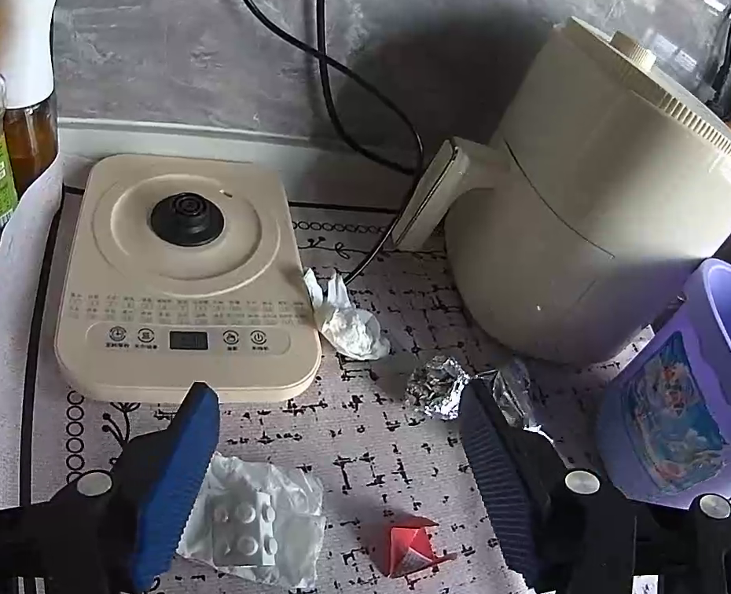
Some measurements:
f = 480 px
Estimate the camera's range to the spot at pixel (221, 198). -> 14.7 inches
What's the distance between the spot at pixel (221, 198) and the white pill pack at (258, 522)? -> 10.0 inches
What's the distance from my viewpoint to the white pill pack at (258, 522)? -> 9.0 inches
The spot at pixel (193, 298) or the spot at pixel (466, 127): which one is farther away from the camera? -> the spot at pixel (466, 127)
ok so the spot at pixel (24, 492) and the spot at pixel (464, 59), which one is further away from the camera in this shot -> the spot at pixel (464, 59)
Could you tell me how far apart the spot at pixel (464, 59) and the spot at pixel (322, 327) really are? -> 11.2 inches
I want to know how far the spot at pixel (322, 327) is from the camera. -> 12.5 inches
